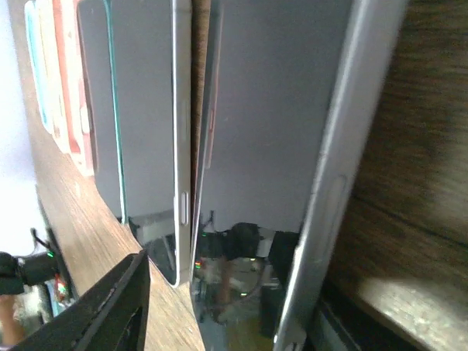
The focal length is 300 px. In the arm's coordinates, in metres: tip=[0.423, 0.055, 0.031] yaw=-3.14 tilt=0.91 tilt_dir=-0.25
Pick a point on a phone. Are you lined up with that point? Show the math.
Phone: at (300, 49)
Going straight down, the gripper lands at: (228, 271)
Error right in the image ~ 0.021 m
Error up in the image ~ 0.065 m
Image right, in the arm's axes = (cos(yaw), sin(yaw)) = (cos(-3.14), sin(-3.14)) = (-1.000, -0.002)
Image up, in the arm's axes = (-sin(yaw), cos(yaw)) = (0.002, -1.000)
Move = error right * image right + error up * image up = 0.021 * (-1.000, -0.002) + 0.065 * (0.002, -1.000) = (-0.021, -0.065) m
Goal = tip + move = (0.423, 0.055) + (-0.021, -0.065) = (0.402, -0.010) m
Length of the move = sqrt((-0.021)**2 + (-0.065)**2) = 0.068 m
Lined up (within 0.02 m)? 0.068 >= 0.02, so no
